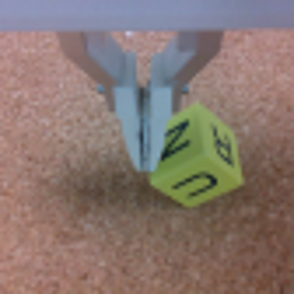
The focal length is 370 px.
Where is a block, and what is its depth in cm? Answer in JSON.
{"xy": [201, 162], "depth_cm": 17.2}
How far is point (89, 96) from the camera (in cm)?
26.0
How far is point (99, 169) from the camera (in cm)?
22.2
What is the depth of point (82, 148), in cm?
23.2
